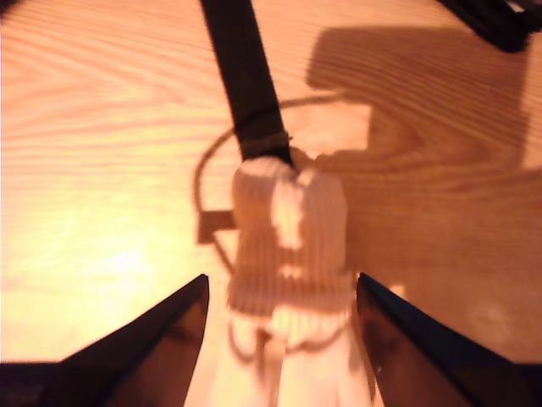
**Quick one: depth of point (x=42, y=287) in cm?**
about 20.5 centimeters

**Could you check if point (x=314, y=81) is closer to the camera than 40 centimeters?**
yes

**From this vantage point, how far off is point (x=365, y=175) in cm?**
about 21.7 centimeters

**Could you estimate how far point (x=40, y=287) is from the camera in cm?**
about 20.5 centimeters

